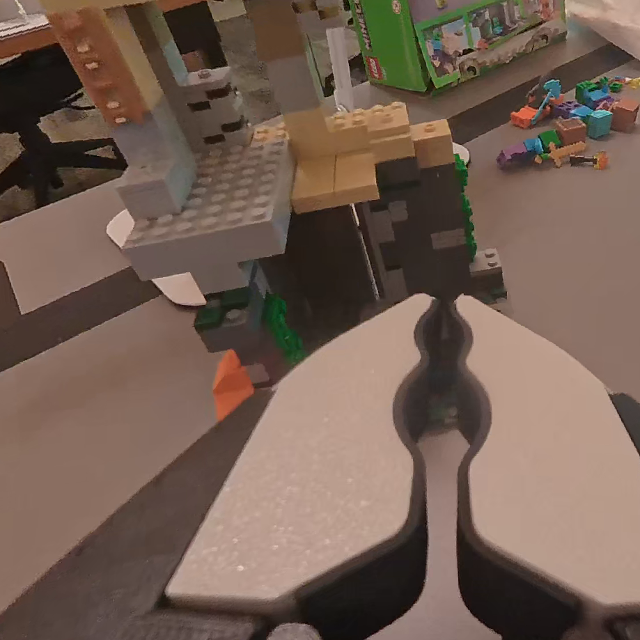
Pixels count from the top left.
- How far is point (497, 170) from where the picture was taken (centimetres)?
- The image puts point (497, 170) at a depth of 37.1cm.
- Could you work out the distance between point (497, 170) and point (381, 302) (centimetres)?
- A string stretched from point (497, 170) to point (381, 302) would measure 15.7cm.
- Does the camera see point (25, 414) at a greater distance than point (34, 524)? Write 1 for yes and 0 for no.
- 1
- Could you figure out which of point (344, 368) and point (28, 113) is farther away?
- Of point (344, 368) and point (28, 113), the one sitting further away is point (28, 113).
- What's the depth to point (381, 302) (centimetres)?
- The z-distance from the camera to point (381, 302) is 28.4cm.
